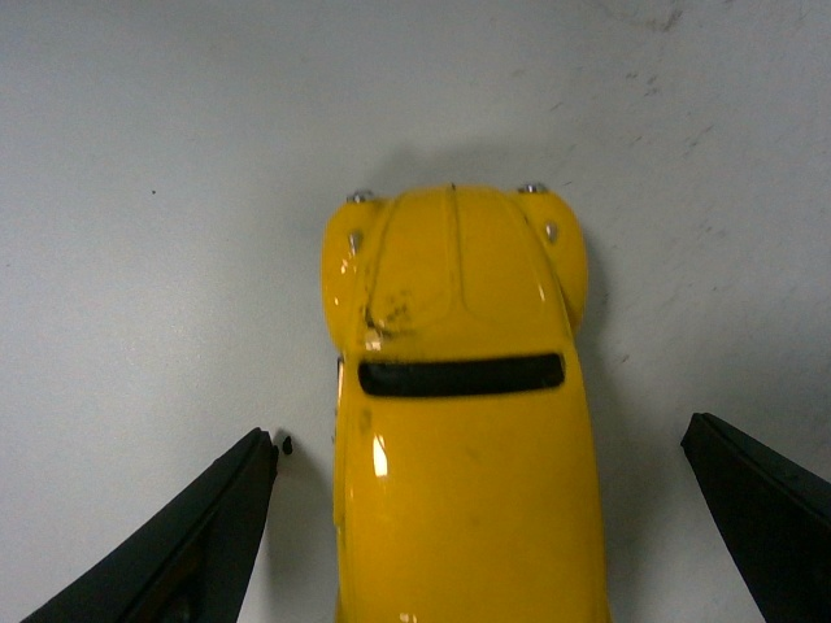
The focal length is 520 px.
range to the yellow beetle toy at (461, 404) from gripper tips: 2.5 cm.
